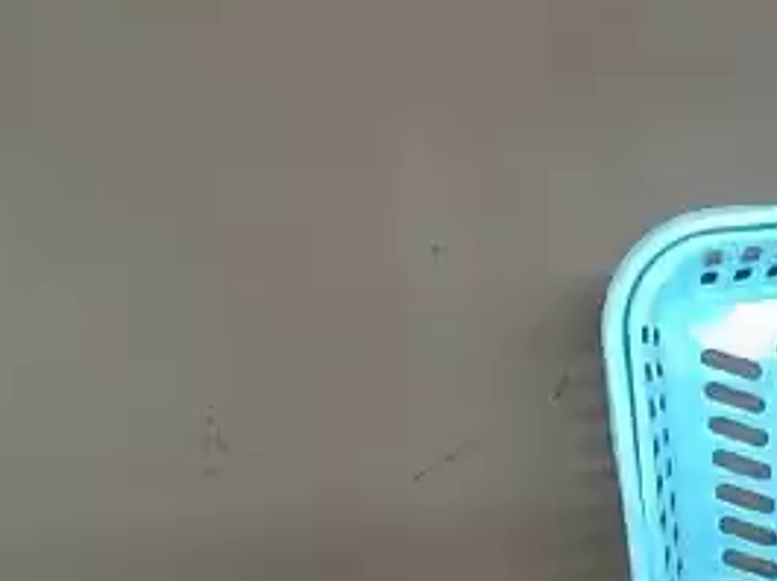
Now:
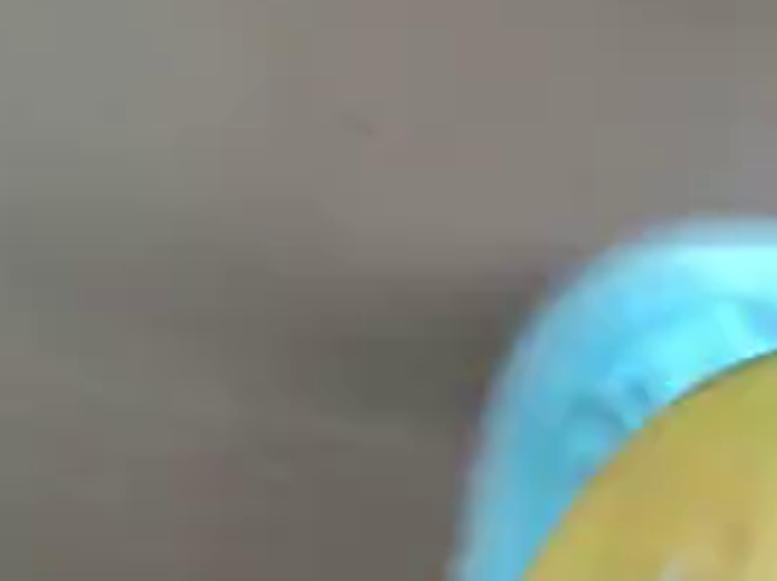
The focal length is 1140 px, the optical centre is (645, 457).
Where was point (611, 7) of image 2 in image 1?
[559, 136]
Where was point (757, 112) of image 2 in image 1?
[663, 166]
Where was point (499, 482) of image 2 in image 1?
[613, 367]
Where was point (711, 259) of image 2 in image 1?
[675, 230]
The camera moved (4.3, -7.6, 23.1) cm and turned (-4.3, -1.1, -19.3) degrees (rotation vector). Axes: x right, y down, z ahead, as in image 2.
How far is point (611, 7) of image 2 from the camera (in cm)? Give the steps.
Match in image 1: (559, 136)
Lens distortion: small
Corrected for the turn = (559, 136) rotated by (4.3, 1.1, 19.3) degrees = (707, 36)
Shift in x = 707 − 611 = 96 px
Pixels from centre = 707 − 645 = 62 px
Depth = (focal length × move right − pixels from centre × move ahead) ÷ shift = (1140 × 4.3 − 62 × 23.1) ÷ 96 = (4902 − 1432.2) ÷ 96 = 3469.8 ÷ 96 = 36.1 cm
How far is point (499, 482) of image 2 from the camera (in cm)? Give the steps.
Match in image 1: (613, 367)
Lens distortion: small
Corrected for the turn = (613, 367) rotated by (4.3, 1.1, 19.3) degrees = (680, 280)
Shift in y = 280 − 482 = -202 px
Pixels from centre = 280 − 457 = -177 px
Depth = (focal length × move down − pixels from centre × move ahead) ÷ shift = (1140 × (-7.6) − (-177) × 23.1) ÷ (-202) = (-8664 − (-4088.7)) ÷ (-202) = -4575.3 ÷ (-202) = 22.7 cm
